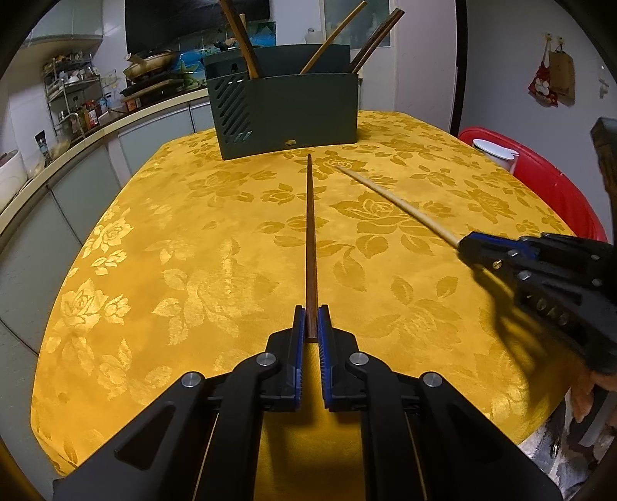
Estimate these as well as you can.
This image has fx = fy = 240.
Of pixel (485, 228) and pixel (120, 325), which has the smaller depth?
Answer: The nearer one is pixel (120, 325).
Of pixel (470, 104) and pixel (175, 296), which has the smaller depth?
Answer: The nearer one is pixel (175, 296).
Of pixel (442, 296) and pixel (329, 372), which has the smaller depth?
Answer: The nearer one is pixel (329, 372).
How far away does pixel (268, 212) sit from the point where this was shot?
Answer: I'd estimate 208 mm.
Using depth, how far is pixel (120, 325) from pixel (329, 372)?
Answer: It's about 153 mm.
